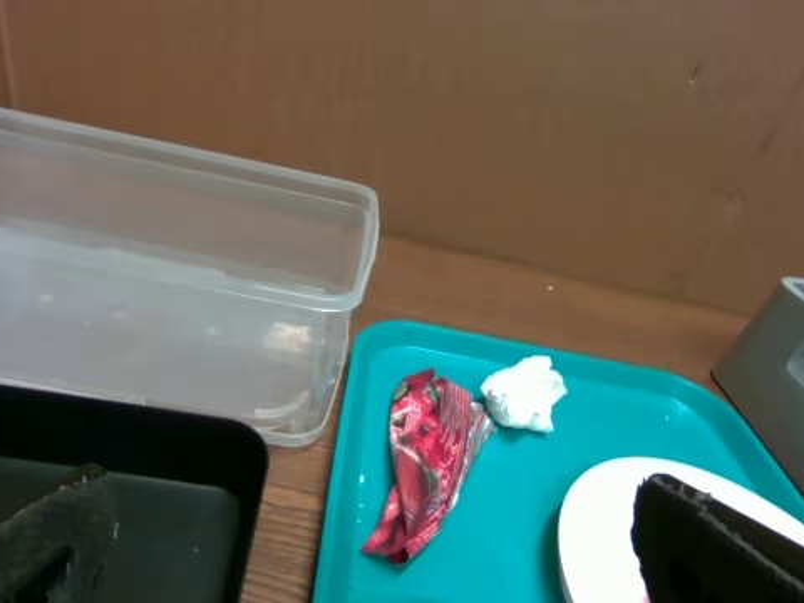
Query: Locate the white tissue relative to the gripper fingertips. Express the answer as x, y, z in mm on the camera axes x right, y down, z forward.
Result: 98, 23, 272
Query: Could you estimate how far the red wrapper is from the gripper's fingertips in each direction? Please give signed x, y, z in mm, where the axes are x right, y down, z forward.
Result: 39, 41, 240
